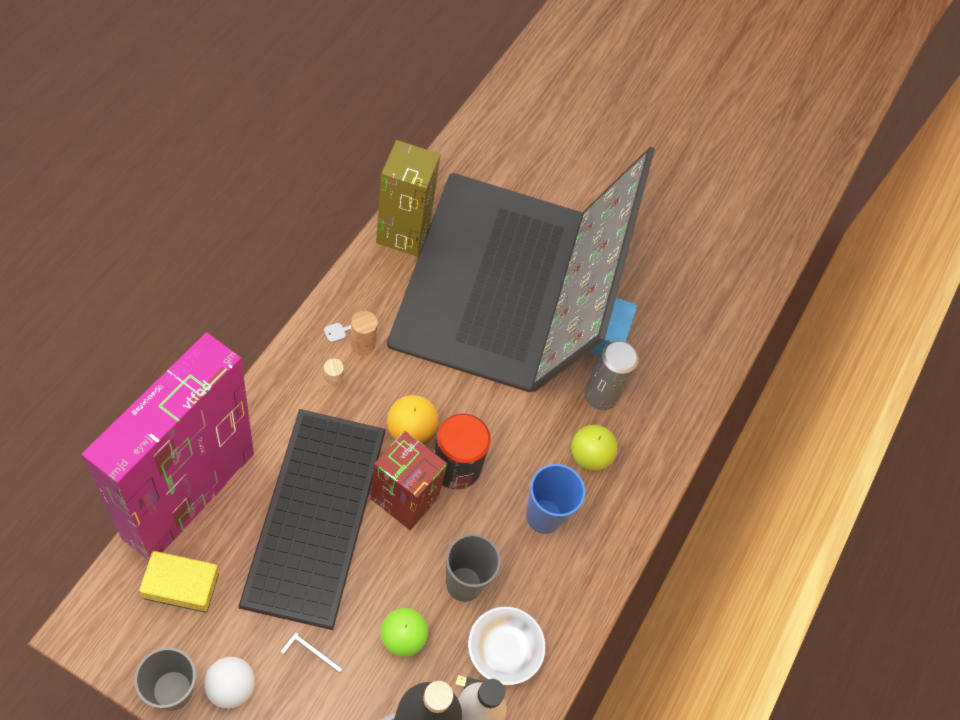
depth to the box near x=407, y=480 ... 1.49 meters
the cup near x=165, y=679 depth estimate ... 1.46 meters
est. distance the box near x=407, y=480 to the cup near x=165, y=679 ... 0.40 meters
